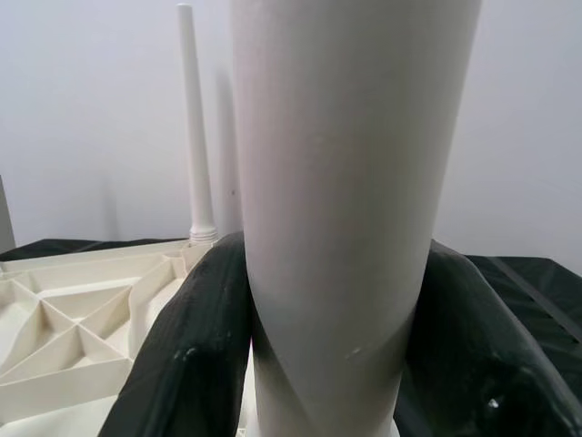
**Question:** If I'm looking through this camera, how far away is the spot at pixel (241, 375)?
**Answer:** 2.5 inches.

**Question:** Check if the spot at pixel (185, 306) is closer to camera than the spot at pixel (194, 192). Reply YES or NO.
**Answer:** YES.

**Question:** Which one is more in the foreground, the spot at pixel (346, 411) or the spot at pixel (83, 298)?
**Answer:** The spot at pixel (346, 411).

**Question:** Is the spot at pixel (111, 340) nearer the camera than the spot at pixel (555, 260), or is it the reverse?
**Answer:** The spot at pixel (111, 340).

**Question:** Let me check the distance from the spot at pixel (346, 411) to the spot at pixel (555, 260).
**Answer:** 29.8 inches.

